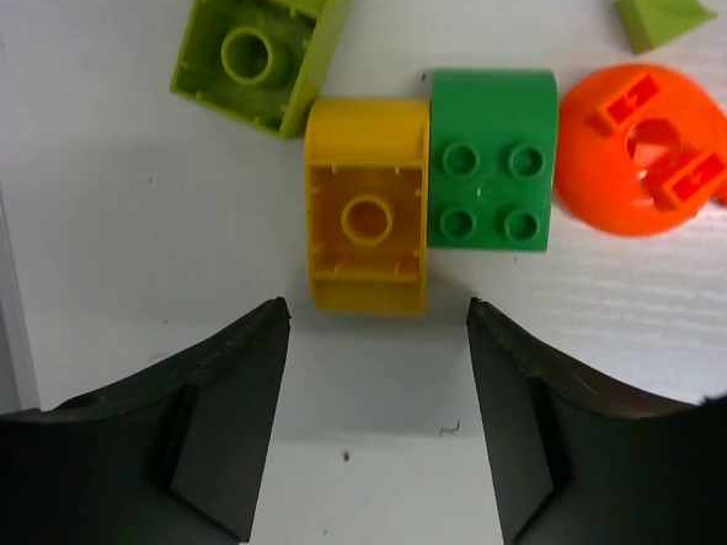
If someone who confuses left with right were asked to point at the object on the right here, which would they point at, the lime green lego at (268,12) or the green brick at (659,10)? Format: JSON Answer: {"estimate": "the lime green lego"}
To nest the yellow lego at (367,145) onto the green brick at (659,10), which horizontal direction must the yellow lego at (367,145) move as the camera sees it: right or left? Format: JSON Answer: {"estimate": "right"}
